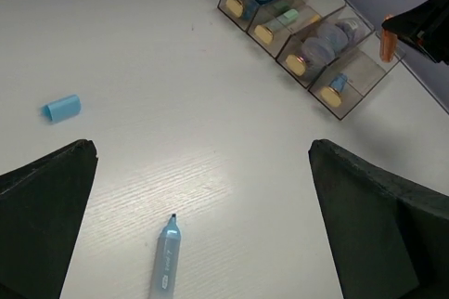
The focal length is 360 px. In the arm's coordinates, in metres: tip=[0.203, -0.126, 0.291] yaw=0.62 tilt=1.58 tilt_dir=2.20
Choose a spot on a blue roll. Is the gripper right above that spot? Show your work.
Blue roll: pixel (66, 108)
Spot straight below the gripper: (122, 297)
Error right in the image: about -0.102 m
Error up in the image: about 0.200 m
Image right, in the arm's axes = (cos(yaw), sin(yaw)) = (cos(0.62), sin(0.62)) = (0.814, 0.581)
Image up, in the arm's axes = (-sin(yaw), cos(yaw)) = (-0.581, 0.814)
Move = error right * image right + error up * image up = -0.102 * (0.814, 0.581) + 0.200 * (-0.581, 0.814) = (-0.199, 0.104) m
New position = tip + move = (0.203, -0.126) + (-0.199, 0.104) = (0.004, -0.022) m
Distance to move = sqrt((-0.199)^2 + 0.104^2) = 0.225 m
Lined up (within 0.02 m)? 0.225 >= 0.02, so no
